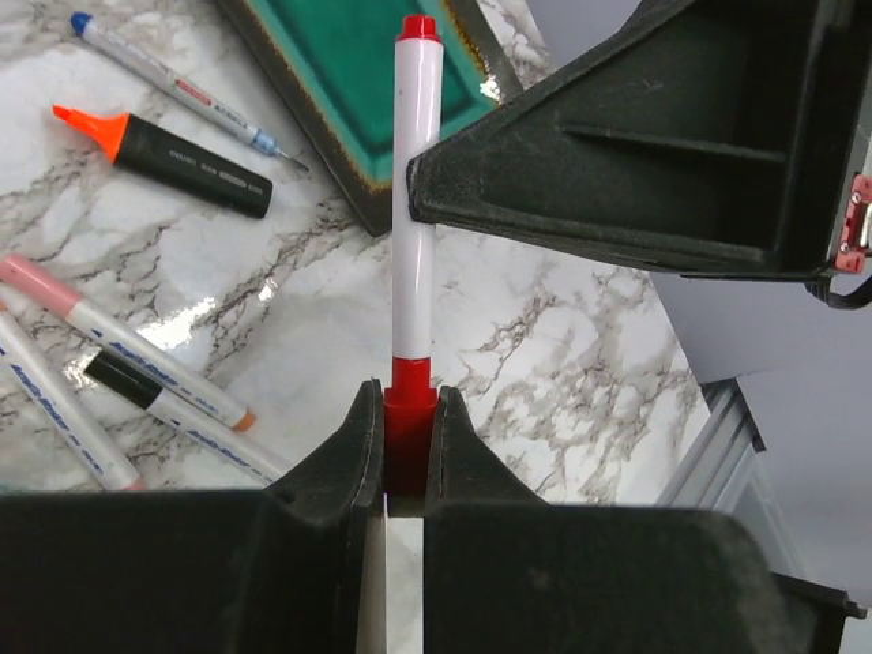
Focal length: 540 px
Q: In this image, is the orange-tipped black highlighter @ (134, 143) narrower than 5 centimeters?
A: yes
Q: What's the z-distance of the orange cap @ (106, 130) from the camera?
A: 24.2 centimeters
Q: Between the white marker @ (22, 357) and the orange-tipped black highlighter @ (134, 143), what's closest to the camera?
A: the white marker
